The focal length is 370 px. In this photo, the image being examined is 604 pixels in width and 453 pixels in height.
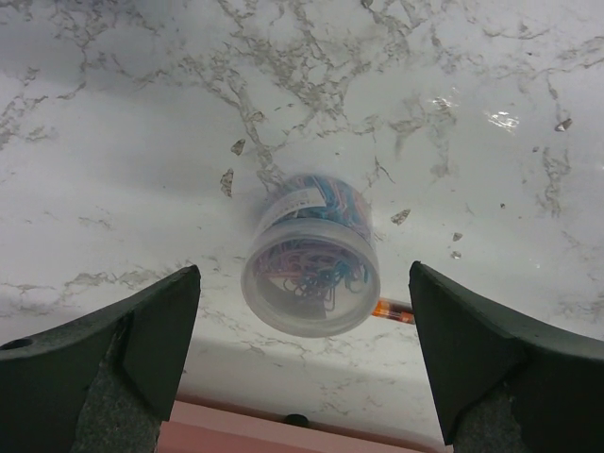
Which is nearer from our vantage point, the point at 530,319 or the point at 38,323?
the point at 530,319

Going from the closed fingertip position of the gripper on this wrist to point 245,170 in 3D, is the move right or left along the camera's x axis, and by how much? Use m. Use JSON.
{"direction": "left", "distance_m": 0.029}

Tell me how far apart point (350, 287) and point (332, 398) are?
0.544 feet

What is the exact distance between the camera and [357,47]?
15.2cm

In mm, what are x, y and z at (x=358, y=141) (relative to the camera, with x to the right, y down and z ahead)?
(24, -41, 174)

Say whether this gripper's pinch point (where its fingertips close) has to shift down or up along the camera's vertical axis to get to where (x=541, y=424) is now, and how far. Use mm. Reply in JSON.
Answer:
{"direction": "down", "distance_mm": 18}

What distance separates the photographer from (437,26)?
14.6 cm

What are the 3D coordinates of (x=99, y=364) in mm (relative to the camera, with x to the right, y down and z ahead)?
(-44, 29, 78)

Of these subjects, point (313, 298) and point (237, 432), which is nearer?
point (313, 298)

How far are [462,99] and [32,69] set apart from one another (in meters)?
0.194

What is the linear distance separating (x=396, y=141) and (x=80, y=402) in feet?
0.499

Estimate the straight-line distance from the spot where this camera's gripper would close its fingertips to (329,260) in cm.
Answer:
1.4

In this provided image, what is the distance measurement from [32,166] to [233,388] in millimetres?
205

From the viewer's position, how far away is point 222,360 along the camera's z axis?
27.2 cm

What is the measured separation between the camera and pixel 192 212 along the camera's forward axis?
203 mm

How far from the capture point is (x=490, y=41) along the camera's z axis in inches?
5.78

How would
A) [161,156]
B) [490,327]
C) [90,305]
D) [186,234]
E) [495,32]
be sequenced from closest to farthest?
[490,327]
[495,32]
[161,156]
[186,234]
[90,305]

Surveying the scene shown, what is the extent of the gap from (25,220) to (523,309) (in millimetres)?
301

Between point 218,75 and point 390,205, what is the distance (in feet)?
0.338

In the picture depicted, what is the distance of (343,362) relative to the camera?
26.3 centimetres

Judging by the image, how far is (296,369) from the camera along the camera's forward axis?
0.271 m

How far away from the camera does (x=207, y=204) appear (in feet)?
0.653

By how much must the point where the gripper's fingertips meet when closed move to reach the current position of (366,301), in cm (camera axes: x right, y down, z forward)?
(2.7, 1.3, 1.2)

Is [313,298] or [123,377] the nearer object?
[123,377]

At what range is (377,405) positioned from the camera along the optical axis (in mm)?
288

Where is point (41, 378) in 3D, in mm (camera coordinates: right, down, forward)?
(-45, 25, 62)

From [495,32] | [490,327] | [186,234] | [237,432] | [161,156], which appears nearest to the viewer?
[490,327]
